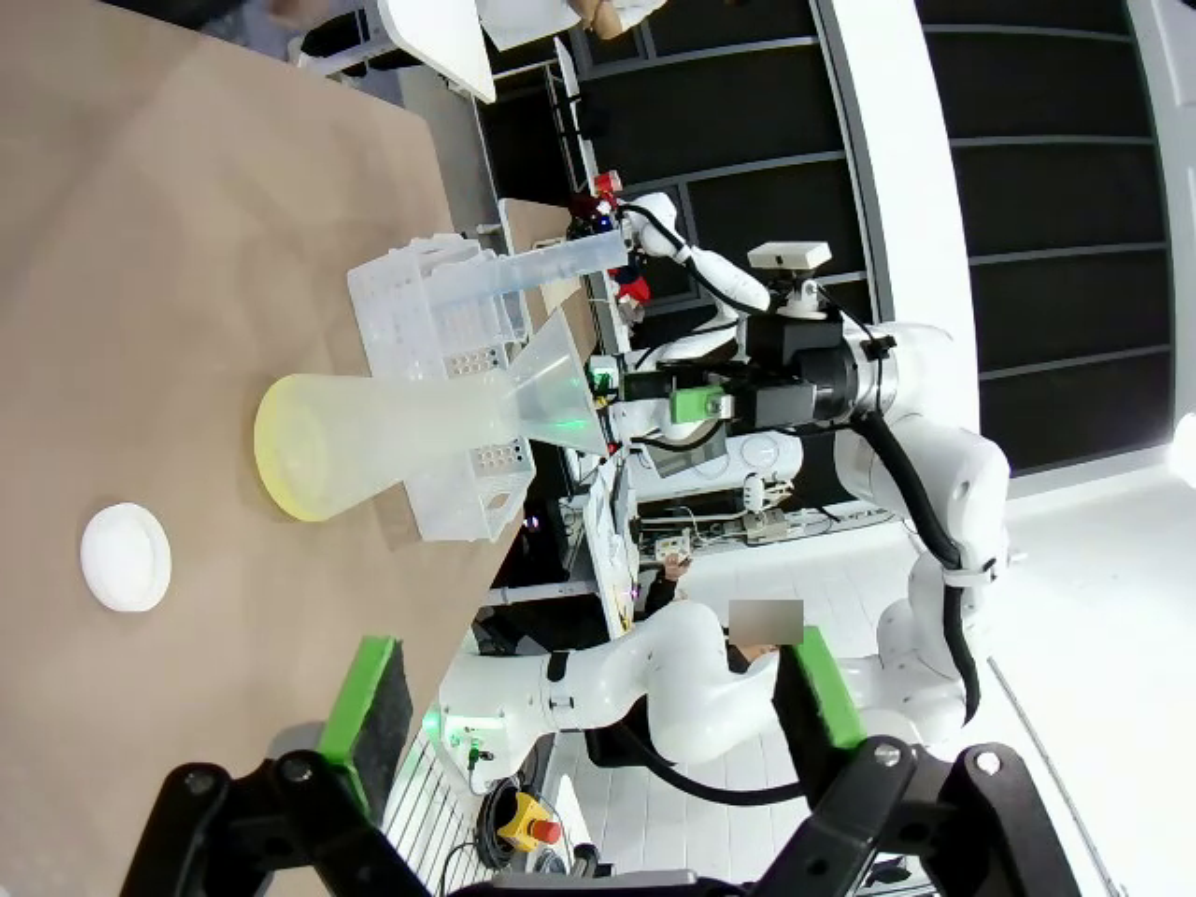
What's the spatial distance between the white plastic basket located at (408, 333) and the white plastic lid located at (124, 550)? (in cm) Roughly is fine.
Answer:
35 cm.
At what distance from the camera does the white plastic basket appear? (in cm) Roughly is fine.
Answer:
57 cm.
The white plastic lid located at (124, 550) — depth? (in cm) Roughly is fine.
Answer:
27 cm.
